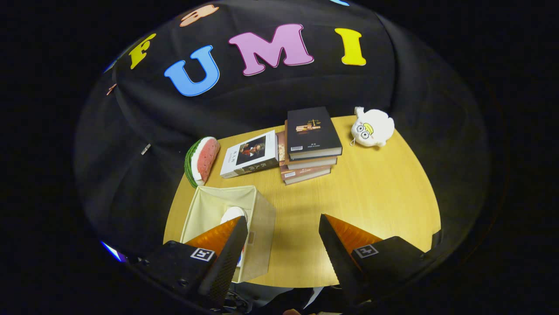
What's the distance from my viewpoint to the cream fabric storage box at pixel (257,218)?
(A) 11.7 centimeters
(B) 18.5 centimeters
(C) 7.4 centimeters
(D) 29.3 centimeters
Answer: (D) 29.3 centimeters
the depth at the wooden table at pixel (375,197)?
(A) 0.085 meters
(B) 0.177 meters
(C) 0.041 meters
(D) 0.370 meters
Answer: (D) 0.370 meters
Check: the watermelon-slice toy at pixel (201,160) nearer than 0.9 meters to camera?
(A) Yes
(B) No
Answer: (A) Yes
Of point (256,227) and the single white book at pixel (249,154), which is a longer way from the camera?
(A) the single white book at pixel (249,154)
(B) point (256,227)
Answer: (A) the single white book at pixel (249,154)
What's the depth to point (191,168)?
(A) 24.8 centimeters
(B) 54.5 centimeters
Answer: (B) 54.5 centimeters
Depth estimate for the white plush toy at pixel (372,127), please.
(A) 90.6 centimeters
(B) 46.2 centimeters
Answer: (B) 46.2 centimeters
